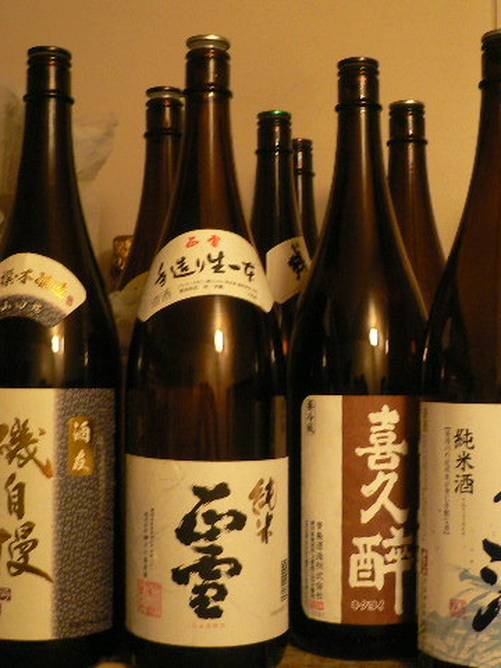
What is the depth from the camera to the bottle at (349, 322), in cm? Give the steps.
Edges: (368, 56), (345, 659)
Actual span across the line of sight ≈ 41.9 cm
Apparent span = sqrt((368 - 345)^2 + (659 - 56)^2) = 603 px
Focal length ≈ 900 px
Depth = focal length * actual span / apparent span = 900 * 41.9 / 603 = 62.5 cm
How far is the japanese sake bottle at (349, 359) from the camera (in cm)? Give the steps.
Edges: (368, 56), (345, 659)
Actual span across the line of sight ≈ 41.9 cm
Apparent span = sqrt((368 - 345)^2 + (659 - 56)^2) = 603 px
Depth = focal length * actual span / apparent span = 900 * 41.9 / 603 = 62.5 cm
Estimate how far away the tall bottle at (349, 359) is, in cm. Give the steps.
Edges: (368, 56), (345, 659)
Actual span across the line of sight ≈ 41.9 cm
Apparent span = sqrt((368 - 345)^2 + (659 - 56)^2) = 603 px
Depth = focal length * actual span / apparent span = 900 * 41.9 / 603 = 62.5 cm
